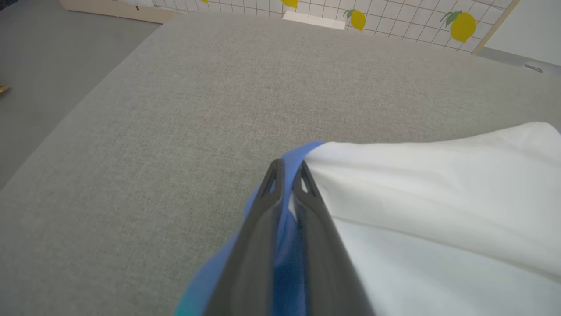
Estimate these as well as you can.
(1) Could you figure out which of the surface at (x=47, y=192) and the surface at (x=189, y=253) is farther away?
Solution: the surface at (x=47, y=192)
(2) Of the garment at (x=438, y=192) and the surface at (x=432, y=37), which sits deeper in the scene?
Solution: the surface at (x=432, y=37)
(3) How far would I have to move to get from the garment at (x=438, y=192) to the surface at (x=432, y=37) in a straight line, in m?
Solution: 0.791 m
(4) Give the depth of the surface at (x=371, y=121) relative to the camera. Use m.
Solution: 0.201 m
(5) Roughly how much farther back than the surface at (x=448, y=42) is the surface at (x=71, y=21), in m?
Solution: 0.218 m
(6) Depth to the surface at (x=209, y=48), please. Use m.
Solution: 0.265 m
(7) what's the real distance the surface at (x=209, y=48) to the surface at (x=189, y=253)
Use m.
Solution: 0.234 m
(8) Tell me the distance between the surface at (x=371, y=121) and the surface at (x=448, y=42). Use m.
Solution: 0.780 m
